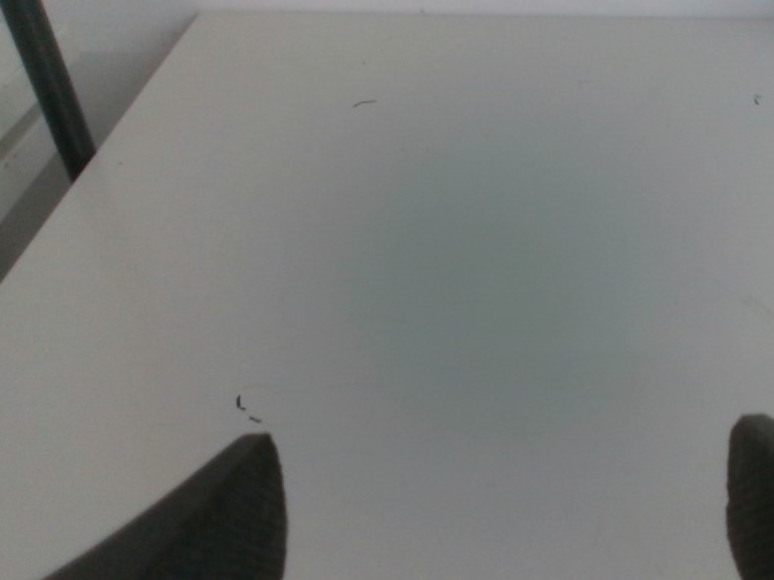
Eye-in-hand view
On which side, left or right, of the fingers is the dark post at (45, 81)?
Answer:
left
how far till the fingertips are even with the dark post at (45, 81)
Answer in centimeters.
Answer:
30.2 centimeters
